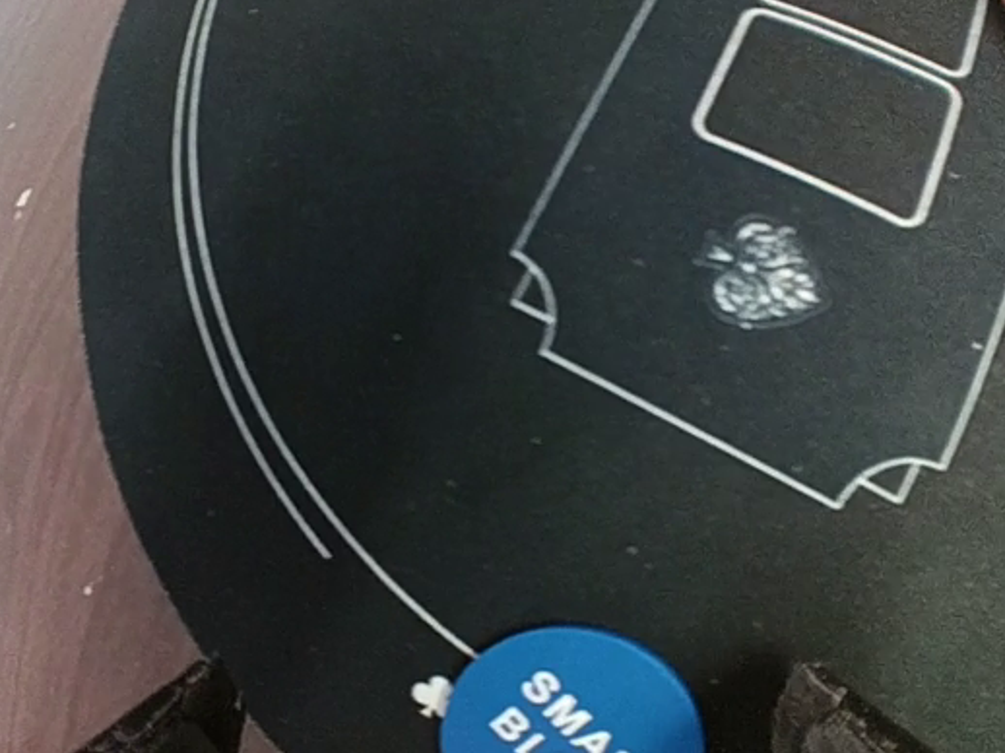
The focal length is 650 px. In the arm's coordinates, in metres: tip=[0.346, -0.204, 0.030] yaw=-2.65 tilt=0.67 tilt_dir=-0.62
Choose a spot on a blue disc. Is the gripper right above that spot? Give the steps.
Blue disc: at (571, 730)
Spot straight below the gripper: (537, 682)
Gap right in the image ≈ 0.007 m
Gap up in the image ≈ -0.008 m
Image right, in the arm's axes = (cos(yaw), sin(yaw)) = (cos(-2.65), sin(-2.65)) = (-0.882, -0.472)
Image up, in the arm's axes = (-sin(yaw), cos(yaw)) = (0.472, -0.882)
Move = gap right × image right + gap up × image up = 0.007 × (-0.882, -0.472) + (-0.008) × (0.472, -0.882) = (-0.010, 0.004) m
Target = tip + move = (0.346, -0.204) + (-0.010, 0.004) = (0.336, -0.200) m
Length of the move = √((-0.010)² + 0.004²) = 0.011 m
Lined up (within 0.02 m)? 0.011 < 0.02, so yes
